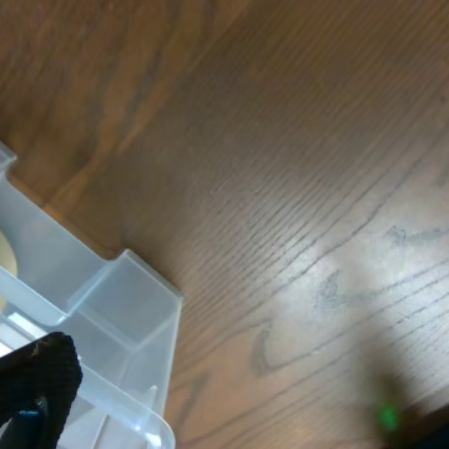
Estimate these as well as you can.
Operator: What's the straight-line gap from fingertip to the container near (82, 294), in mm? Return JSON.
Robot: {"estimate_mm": 286}
